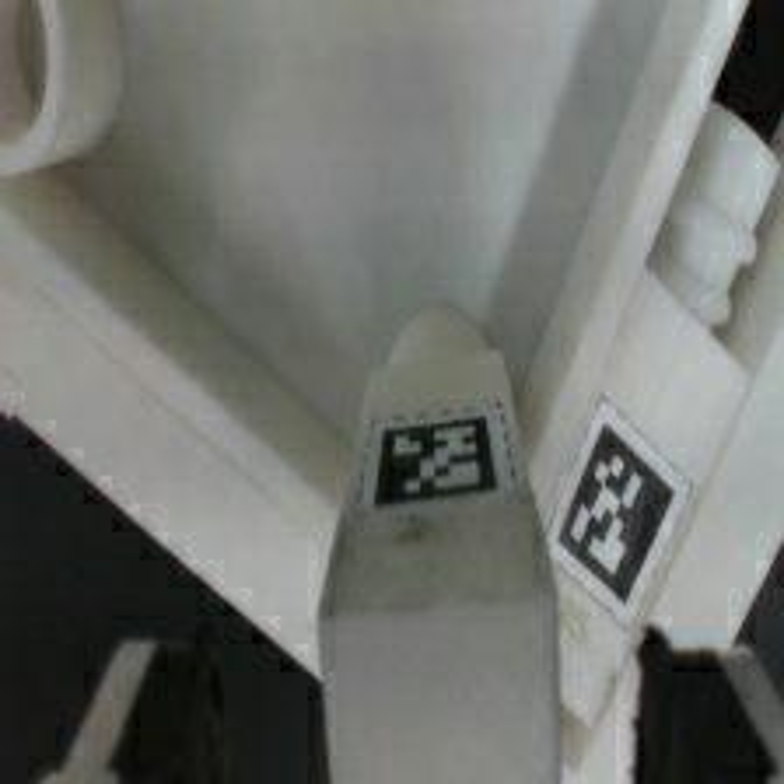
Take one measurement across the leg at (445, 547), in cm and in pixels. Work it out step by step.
Physical span: about 2.9 cm
Opposite edges: (337, 547), (544, 547)
Apparent span = 544 - 337 = 207 px
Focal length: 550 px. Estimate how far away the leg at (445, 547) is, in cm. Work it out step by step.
Depth = focal length * physical span / apparent span = 550 * 2.9 / 207 = 7.7 cm
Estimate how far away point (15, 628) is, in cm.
18.2
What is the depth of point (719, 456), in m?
0.130
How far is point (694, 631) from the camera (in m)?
0.137
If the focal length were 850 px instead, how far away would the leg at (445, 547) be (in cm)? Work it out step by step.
Depth = focal length * physical span / apparent span = 850 * 2.9 / 207 = 11.9 cm
